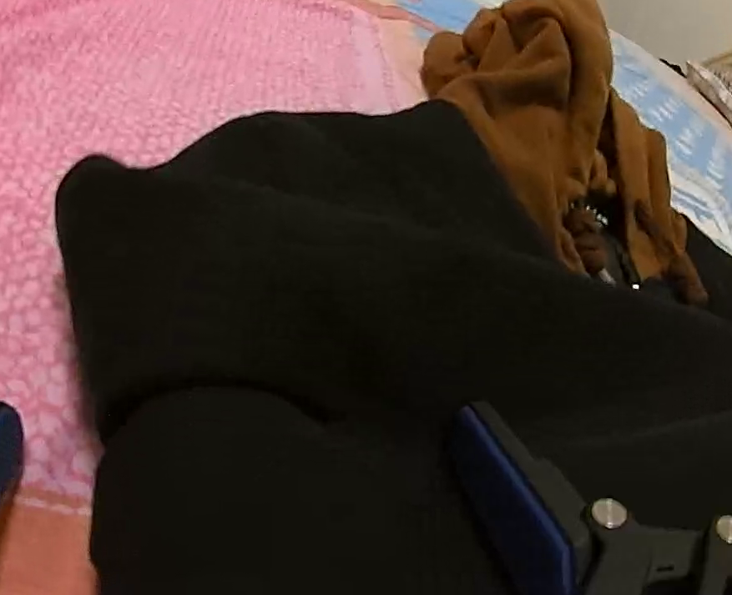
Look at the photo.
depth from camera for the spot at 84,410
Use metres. 0.119 metres
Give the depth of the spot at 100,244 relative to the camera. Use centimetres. 10.5 centimetres
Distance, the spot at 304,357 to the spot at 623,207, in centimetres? 25.7 centimetres
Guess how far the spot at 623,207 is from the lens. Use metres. 0.285 metres
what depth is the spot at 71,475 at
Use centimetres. 10.6 centimetres
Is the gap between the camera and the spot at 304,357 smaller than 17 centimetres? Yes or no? Yes
